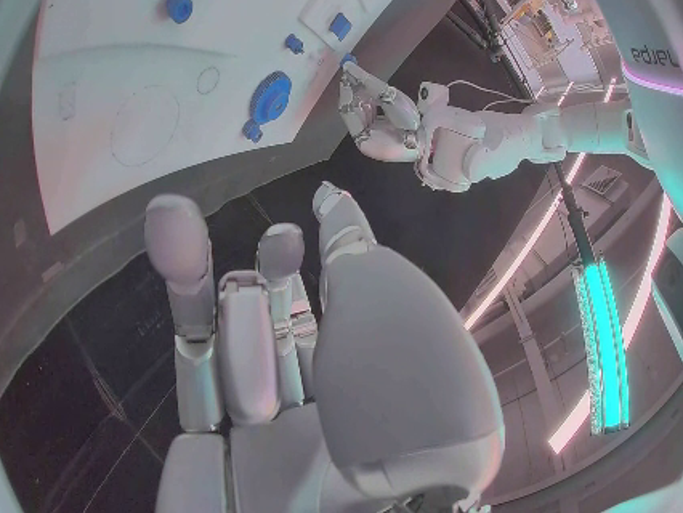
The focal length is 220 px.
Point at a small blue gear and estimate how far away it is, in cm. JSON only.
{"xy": [270, 100], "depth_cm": 21.7}
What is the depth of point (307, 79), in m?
0.27
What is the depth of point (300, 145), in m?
0.46
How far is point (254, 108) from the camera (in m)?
0.21
